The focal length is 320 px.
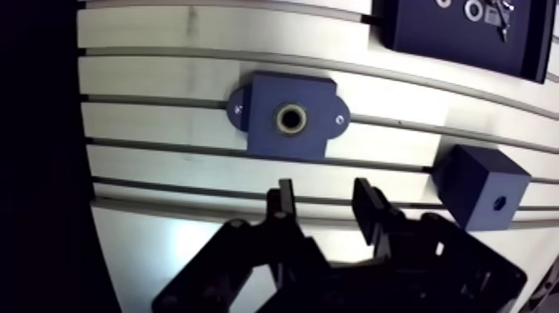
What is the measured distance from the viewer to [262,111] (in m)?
0.282

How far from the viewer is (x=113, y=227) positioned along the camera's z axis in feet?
1.169

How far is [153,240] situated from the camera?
0.365 m

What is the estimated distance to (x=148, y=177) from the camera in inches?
13.36

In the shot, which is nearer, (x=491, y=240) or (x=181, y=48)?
(x=181, y=48)

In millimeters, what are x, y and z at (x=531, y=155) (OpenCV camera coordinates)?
(365, -6, 330)

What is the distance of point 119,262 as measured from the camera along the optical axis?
384 mm

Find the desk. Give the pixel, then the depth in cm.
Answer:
(166, 91), 29.6 cm

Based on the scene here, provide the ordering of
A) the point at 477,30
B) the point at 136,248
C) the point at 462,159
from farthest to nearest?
the point at 136,248 → the point at 462,159 → the point at 477,30

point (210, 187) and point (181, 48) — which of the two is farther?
point (210, 187)

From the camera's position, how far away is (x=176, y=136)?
1.044 feet

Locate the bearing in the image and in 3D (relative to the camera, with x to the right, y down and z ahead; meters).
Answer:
(291, 108), at (0.021, -0.045, 0.279)

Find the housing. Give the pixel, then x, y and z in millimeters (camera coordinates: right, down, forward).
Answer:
(264, 133), at (-2, -24, 291)

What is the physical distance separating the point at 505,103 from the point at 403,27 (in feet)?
0.587

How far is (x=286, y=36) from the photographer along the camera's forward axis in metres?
0.276

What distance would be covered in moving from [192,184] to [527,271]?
60.6 centimetres

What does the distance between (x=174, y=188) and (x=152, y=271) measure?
134 mm

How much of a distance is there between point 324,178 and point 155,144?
0.613 feet

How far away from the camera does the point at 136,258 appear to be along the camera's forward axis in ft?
1.249

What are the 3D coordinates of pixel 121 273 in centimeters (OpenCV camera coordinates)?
(-20.6, 16.0, 39.5)
